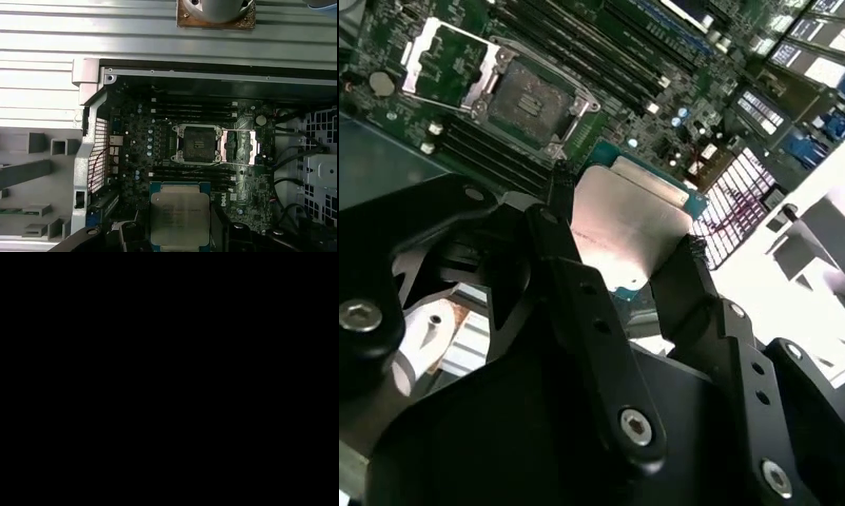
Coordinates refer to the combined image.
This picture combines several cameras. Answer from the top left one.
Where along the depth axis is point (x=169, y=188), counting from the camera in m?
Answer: 0.154 m
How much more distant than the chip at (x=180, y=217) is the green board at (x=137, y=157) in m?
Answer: 0.240 m
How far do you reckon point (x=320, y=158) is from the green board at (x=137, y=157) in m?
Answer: 0.319 m
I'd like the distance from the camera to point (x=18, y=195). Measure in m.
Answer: 0.401 m
